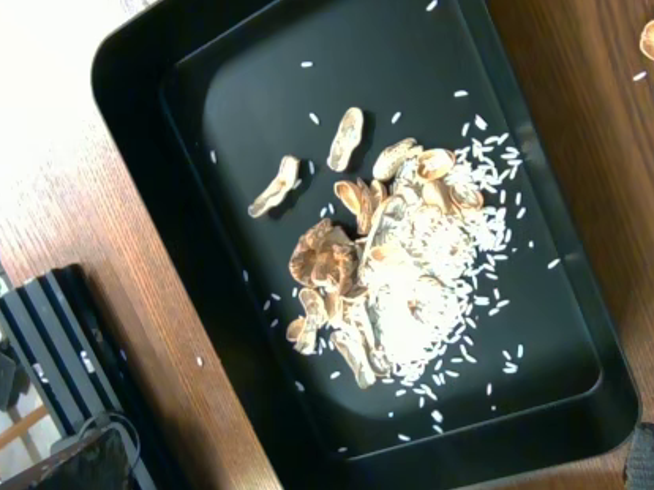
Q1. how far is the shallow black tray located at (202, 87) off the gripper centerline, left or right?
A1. It comes to 9.7 cm to the left.

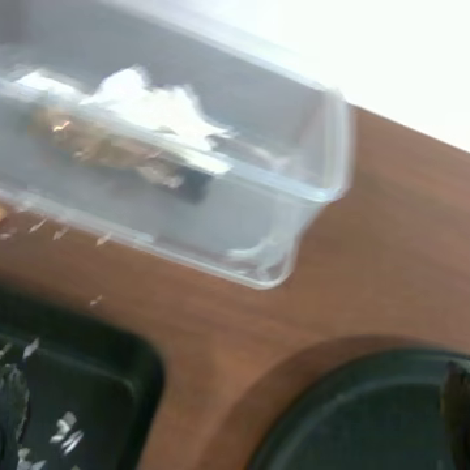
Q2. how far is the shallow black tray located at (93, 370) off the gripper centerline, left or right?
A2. It comes to 8.6 cm to the left.

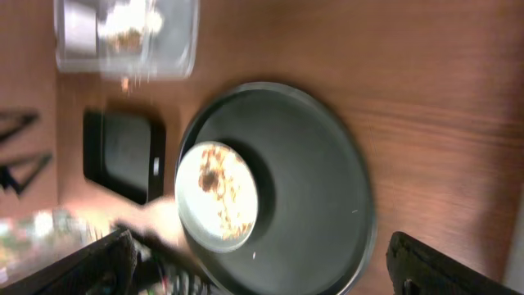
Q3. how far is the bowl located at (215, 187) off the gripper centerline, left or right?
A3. It comes to 8.1 cm to the left.

